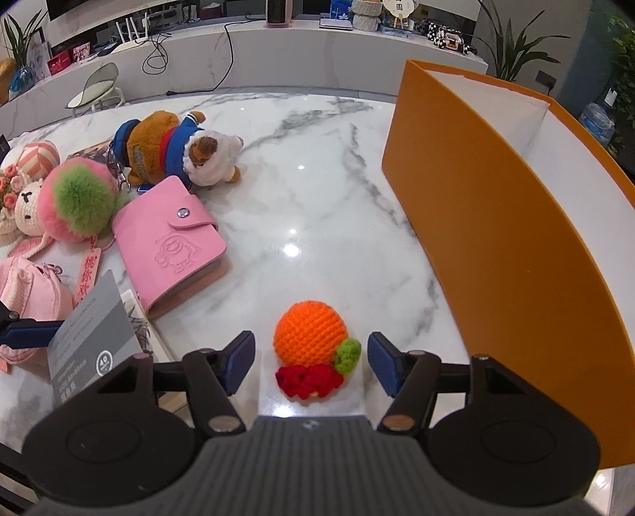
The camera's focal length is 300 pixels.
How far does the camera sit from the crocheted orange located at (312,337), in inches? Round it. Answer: 6 in
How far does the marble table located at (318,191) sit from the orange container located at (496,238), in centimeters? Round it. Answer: 16 cm
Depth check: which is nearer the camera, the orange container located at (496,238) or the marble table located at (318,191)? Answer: The orange container
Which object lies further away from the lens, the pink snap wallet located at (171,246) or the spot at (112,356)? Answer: The pink snap wallet located at (171,246)
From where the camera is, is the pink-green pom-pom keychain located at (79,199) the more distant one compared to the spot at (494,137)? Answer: Yes
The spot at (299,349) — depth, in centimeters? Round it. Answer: 15 cm
